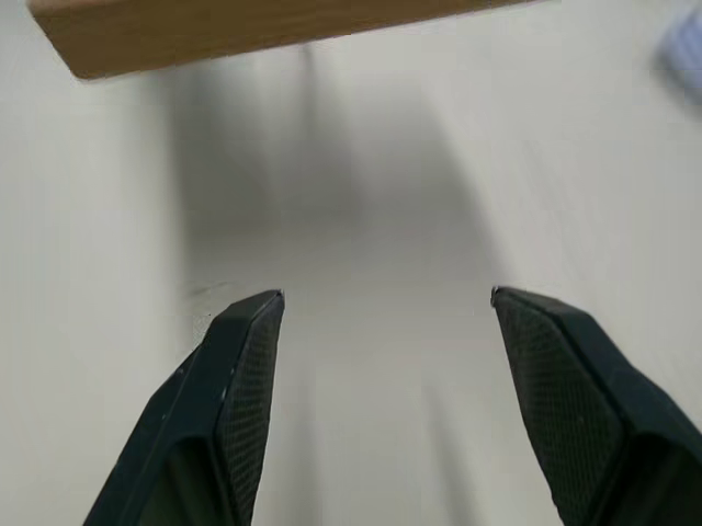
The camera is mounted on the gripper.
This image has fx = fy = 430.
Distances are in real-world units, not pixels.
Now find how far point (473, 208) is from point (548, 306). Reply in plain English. Best guess: 0.154 metres.
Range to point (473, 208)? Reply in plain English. The camera is 0.227 metres from point (473, 208).
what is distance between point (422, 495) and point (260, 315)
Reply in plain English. Around 0.117 metres, point to point.
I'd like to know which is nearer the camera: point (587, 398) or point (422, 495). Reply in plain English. Going with point (587, 398).
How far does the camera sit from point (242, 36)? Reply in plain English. 0.110 metres.
